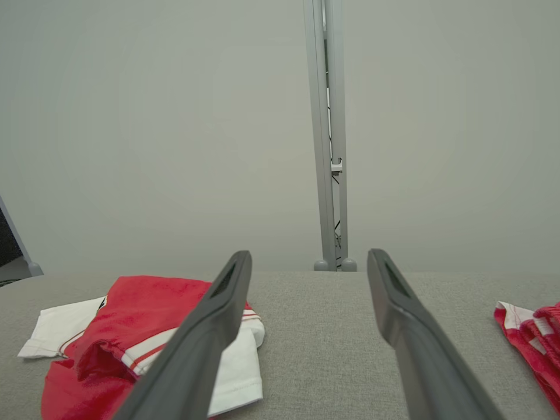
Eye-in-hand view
1. From the camera's point of view, which is nearer: the point at (88, 77) or the point at (251, 42)?
The point at (251, 42).
2. Quick one: how much further out is the point at (313, 377) than the point at (416, 328)?
18.1 cm.
3. does the point at (164, 146) sit further than 100 cm away from the lens
(Y/N)
N.
4. How far does the point at (72, 41) lie from the point of view of this shot?
71.9 cm.
5. Need depth of the point at (388, 196) from the camera.
66.5 cm.
6. Measure the point at (251, 42) to the point at (416, 328), straight line.
68.2 cm.
